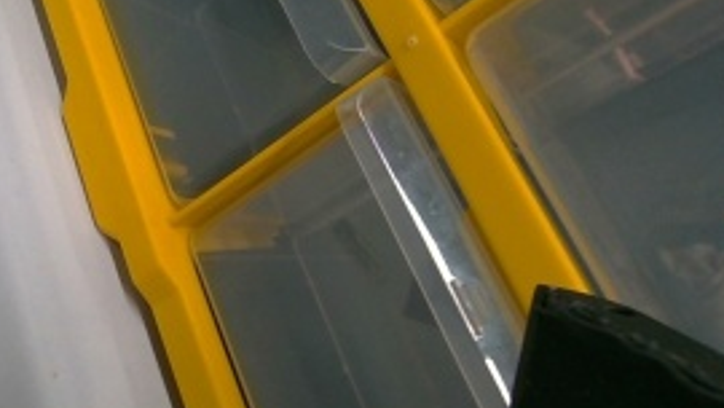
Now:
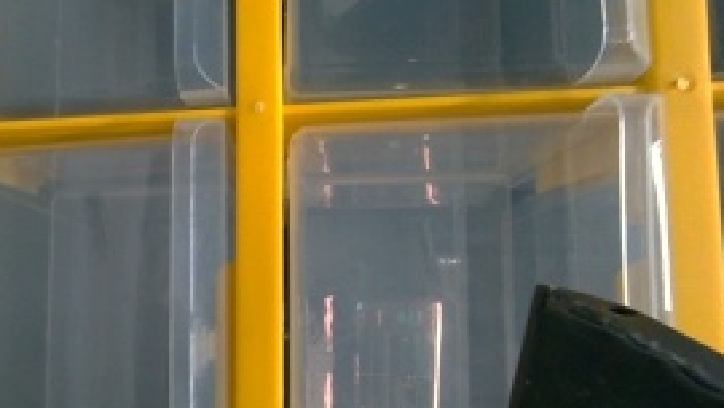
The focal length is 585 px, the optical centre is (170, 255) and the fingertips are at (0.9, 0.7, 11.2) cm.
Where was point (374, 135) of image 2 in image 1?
out of view
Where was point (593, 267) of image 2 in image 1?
out of view
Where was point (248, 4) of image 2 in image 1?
out of view
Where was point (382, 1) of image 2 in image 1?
out of view
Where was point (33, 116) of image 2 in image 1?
[226, 176]
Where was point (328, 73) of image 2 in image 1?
out of view
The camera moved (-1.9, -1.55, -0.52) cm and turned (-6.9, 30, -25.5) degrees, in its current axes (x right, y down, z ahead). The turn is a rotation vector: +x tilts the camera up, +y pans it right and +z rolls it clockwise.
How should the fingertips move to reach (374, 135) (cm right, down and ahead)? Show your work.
In image 1: out of view, so can't triangulate
Depth by eye ≈ 15.1 cm
Right of the camera = (x − centre x) × depth ÷ focal length = (374 − 170) × 15.1 ÷ 585 = 5.3 cm
Down from the camera = (y − centre y) × depth ÷ focal length = (135 − 255) × 15.1 ÷ 585 = -3.1 cm
From the fingertips = (right, down, depth) − fingertips = (5.3, -3.1, 15.1) − (0.9, 0.7, 11.2) = (4.4, -3.8, 3.9) cm
If I closed now, would that point be between the fingertips? no
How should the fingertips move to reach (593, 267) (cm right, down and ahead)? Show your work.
In image 1: out of view, so can't triangulate
Depth by eye ≈ 13.9 cm
Right of the camera = (x − centre x) × depth ÷ focal length = (593 − 170) × 13.9 ÷ 585 = 10.1 cm
Down from the camera = (y − centre y) × depth ÷ focal length = (267 − 255) × 13.9 ÷ 585 = 0.3 cm
From the fingertips = (right, down, depth) − fingertips = (10.1, 0.3, 13.9) − (0.9, 0.7, 11.2) = (9.2, -0.4, 2.7) cm
If I closed now, would that point be between the fingertips? no
